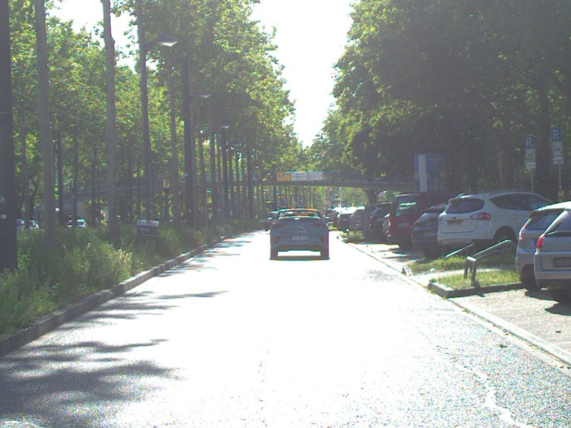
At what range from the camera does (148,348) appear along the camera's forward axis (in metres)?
19.0

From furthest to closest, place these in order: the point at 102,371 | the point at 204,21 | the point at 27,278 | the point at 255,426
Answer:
the point at 204,21 > the point at 27,278 > the point at 102,371 > the point at 255,426

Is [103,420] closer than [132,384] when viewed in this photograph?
Yes

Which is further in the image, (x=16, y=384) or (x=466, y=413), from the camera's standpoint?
(x=16, y=384)

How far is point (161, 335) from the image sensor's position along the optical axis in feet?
69.2

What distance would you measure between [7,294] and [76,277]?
760 centimetres

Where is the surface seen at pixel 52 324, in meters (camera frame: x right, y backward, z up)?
(-2.69, -20.51, -1.27)

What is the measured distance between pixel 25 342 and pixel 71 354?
0.51 meters

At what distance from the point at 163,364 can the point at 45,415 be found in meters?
4.02

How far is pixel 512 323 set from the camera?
74.7 ft

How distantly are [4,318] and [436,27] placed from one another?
48205 mm

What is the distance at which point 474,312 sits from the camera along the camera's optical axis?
25.9 metres

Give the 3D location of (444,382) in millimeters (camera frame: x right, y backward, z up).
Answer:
(1379, -15403, -1448)

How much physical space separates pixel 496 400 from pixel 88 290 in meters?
13.4

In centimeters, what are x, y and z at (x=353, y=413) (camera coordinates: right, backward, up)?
(50, -1307, -146)

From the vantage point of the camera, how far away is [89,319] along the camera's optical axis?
948 inches

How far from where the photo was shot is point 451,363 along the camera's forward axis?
56.2 ft

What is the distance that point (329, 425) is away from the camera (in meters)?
12.4

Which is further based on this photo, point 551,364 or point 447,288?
point 447,288

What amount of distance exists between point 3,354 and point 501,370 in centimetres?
476

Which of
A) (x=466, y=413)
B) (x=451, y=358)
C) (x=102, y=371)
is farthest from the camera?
(x=451, y=358)

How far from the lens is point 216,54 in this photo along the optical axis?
7951cm

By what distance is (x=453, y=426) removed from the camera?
487 inches
